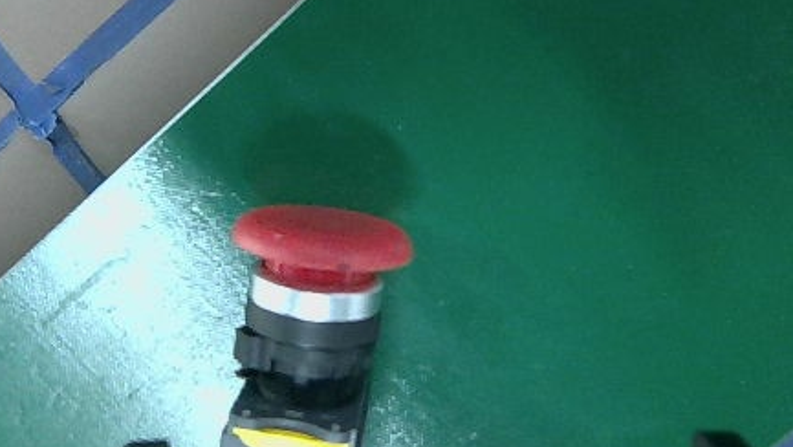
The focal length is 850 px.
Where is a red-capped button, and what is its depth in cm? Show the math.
Pixel: (312, 248)
Edges: (242, 248), (411, 248)
Apparent size = 411 − 242 = 169 px
Actual size ≈ 3.8 cm
Distance from the camera = focal length × actual size / apparent size = 850 × 3.8 / 169 = 19.1 cm
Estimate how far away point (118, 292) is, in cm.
20.2
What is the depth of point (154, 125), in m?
0.27
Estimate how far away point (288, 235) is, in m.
0.19
